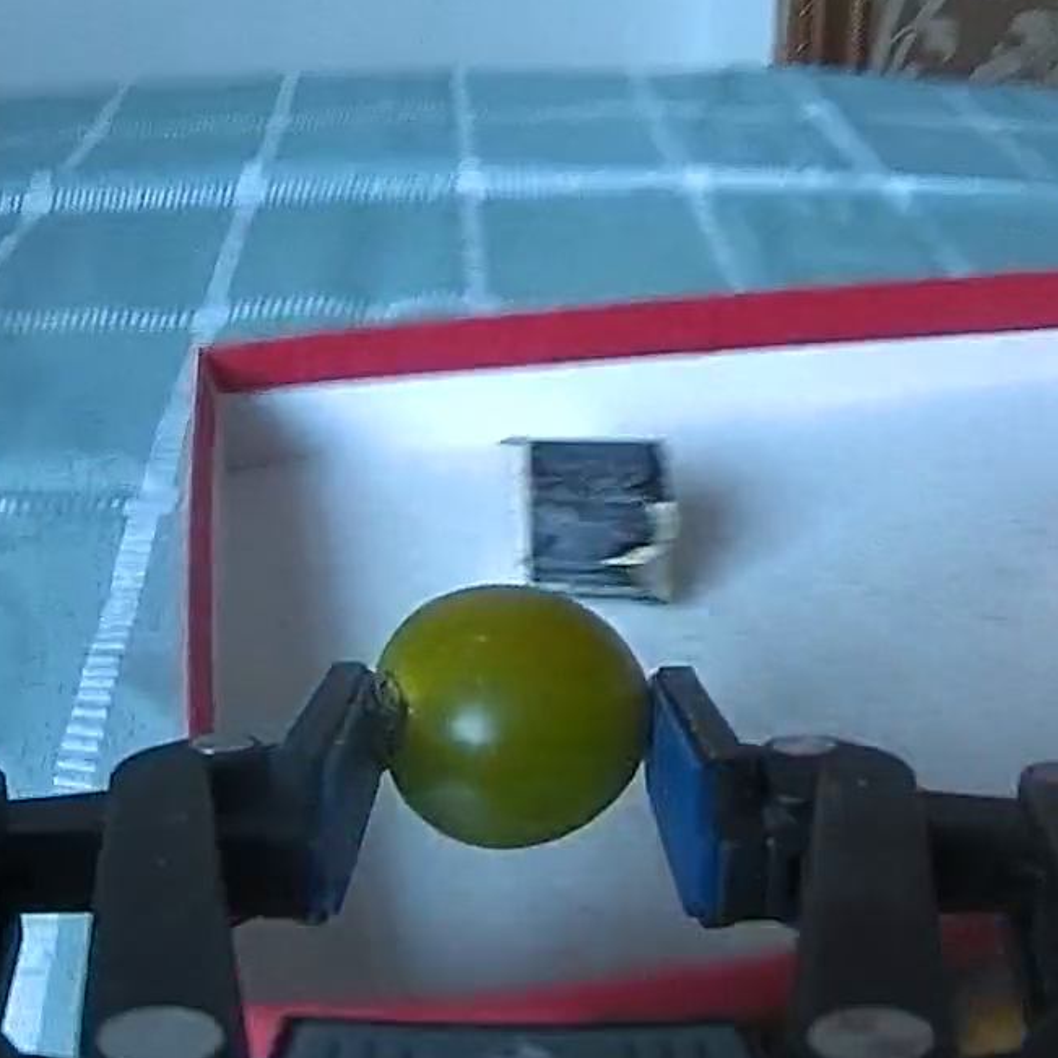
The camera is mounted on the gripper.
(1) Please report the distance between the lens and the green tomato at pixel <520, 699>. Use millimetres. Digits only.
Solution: 131
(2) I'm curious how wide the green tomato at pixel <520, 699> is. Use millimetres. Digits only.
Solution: 28
